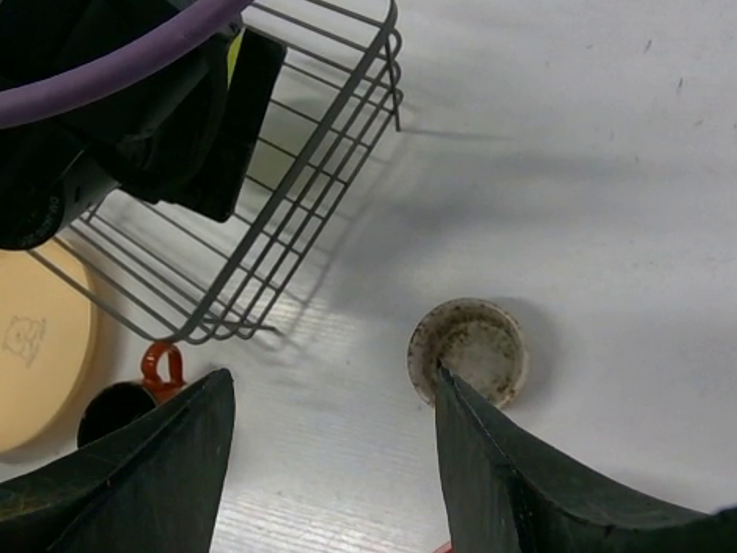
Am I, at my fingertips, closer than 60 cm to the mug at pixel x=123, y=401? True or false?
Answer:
true
